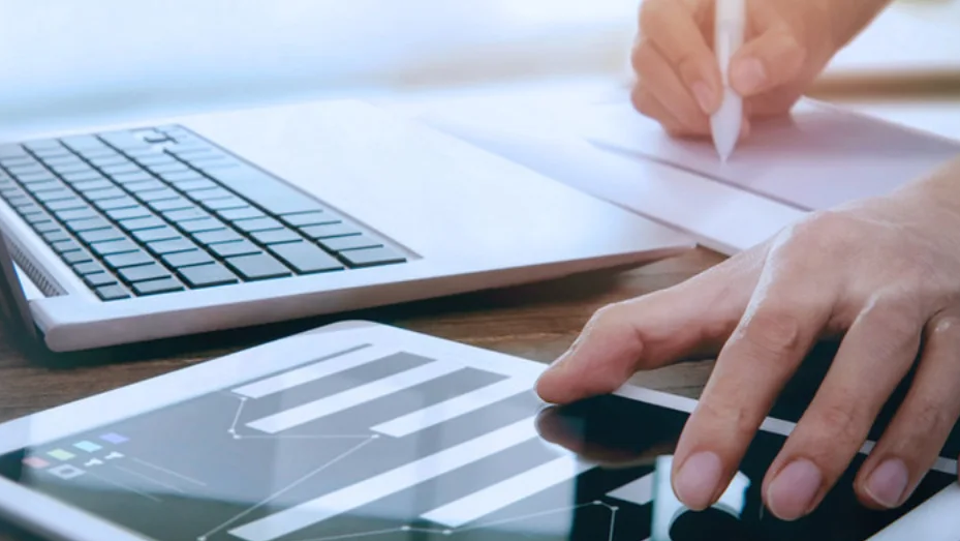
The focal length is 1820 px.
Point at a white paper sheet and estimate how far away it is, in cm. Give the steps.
Pixel: (790, 154)
Edge pixels: (584, 131), (958, 154)
Size in the image = √((958 - 584)² + (154 - 131)²) = 375 px
Physical size ≈ 18.8 cm
Distance = focal length · physical size / size in the image = 1820 · 18.8 / 375 = 91.2 cm
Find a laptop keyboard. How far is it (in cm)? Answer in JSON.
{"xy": [173, 212], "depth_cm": 79.3}
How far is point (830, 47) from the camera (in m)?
1.026
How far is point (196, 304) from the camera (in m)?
0.669
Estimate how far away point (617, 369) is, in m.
0.610
